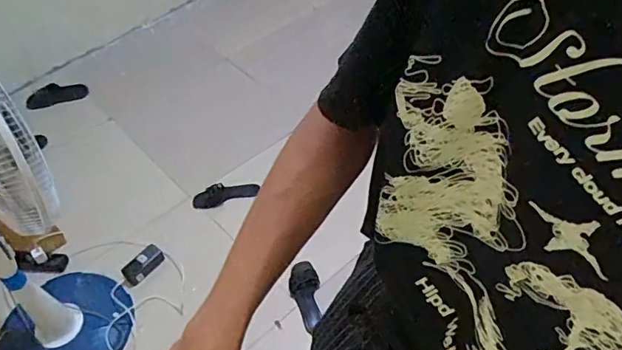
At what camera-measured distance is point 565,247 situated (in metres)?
0.278

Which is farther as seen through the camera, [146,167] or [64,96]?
[64,96]

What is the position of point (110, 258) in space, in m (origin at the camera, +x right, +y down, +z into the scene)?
(-0.671, 0.281, 1.688)

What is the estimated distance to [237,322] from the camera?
1.329 feet

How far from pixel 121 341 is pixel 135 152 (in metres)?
0.791

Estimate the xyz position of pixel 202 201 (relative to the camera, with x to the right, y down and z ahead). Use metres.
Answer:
(-0.395, 0.096, 1.838)

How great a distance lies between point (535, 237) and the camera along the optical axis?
0.295 metres

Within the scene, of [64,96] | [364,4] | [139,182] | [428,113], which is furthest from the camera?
[364,4]

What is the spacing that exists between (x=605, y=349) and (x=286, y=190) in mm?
249

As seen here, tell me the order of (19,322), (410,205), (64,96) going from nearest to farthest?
(410,205), (19,322), (64,96)

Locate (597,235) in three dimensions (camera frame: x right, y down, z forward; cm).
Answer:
(14.4, 3.0, 24.9)

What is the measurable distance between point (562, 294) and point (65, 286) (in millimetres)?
1568

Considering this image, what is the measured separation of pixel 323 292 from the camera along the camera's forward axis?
1.346 m

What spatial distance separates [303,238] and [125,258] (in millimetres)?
1441

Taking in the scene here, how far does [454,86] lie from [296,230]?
19.4 cm

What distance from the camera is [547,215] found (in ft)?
0.907

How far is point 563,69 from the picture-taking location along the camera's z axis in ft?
0.744

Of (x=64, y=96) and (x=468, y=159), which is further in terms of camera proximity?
(x=64, y=96)

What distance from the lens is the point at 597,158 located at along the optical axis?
0.226m

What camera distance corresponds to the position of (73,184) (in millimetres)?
1724

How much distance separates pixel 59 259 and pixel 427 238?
5.119 feet

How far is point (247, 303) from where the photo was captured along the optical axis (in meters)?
0.410
